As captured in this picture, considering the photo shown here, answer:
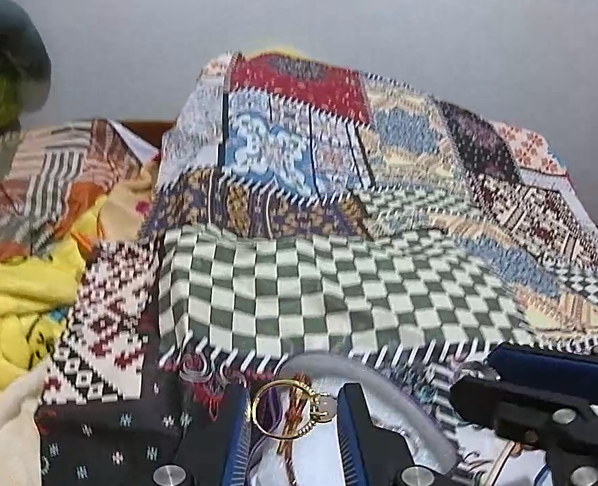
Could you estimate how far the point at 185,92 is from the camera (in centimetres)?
143.6

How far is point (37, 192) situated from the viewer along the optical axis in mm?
728

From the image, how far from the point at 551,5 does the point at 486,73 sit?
410 millimetres

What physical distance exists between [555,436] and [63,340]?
26.6 cm

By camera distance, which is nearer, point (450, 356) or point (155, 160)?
point (450, 356)

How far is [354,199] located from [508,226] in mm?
255

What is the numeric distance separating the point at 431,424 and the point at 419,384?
0.049m

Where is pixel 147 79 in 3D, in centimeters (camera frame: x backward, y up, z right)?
(-139.1, 61.0, -54.3)

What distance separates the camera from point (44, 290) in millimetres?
328

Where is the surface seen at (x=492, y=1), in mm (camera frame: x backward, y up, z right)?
(-1215, 885, 682)

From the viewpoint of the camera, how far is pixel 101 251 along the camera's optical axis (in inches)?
12.41

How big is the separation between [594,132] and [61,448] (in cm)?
203.6

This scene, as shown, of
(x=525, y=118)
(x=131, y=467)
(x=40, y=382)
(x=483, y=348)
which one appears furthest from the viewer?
(x=525, y=118)

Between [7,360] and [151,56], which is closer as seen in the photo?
[7,360]

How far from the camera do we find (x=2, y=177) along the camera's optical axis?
0.750 meters

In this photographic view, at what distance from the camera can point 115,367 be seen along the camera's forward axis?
217mm

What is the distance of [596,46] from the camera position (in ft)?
4.128

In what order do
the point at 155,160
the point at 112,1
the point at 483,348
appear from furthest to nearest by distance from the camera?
the point at 112,1, the point at 155,160, the point at 483,348

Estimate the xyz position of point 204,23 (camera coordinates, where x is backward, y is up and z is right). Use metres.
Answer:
(-1.285, 0.761, -0.319)

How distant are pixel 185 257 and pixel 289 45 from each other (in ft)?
4.204

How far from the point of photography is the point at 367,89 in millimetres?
749

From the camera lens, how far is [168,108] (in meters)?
1.466

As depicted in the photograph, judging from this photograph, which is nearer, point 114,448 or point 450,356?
point 114,448
